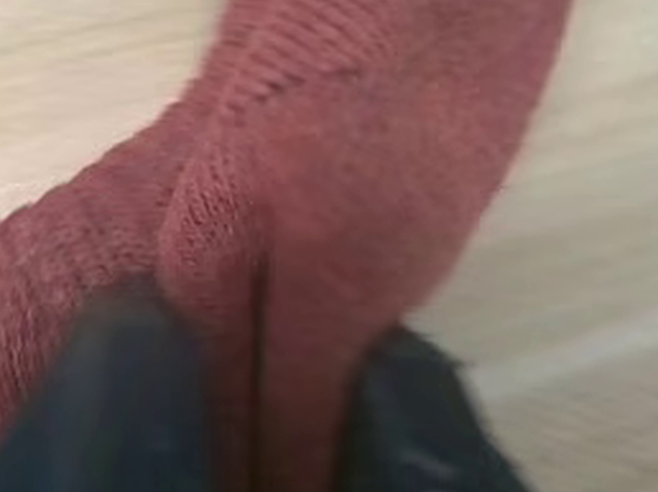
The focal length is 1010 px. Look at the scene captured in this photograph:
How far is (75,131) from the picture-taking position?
0.395ft

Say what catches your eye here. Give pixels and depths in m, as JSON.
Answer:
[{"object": "rust-red sock", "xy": [355, 138], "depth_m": 0.086}]

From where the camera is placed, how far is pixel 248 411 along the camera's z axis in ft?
0.247

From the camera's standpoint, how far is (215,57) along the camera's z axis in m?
0.112

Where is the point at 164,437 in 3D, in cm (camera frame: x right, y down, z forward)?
(-1.1, 1.3, 6.5)

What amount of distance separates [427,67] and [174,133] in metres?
0.028

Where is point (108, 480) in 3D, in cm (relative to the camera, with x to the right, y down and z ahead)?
(-1.4, 1.5, 6.1)

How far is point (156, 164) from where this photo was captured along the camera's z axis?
0.098 meters

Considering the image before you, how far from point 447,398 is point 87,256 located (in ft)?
0.113

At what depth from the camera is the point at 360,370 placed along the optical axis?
0.076 meters

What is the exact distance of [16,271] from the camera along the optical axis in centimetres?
9.3

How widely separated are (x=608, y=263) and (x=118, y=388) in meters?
0.074

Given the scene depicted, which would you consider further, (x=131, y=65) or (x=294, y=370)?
(x=131, y=65)

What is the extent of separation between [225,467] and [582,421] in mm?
53

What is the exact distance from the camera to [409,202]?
3.45 inches

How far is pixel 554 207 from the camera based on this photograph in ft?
0.419
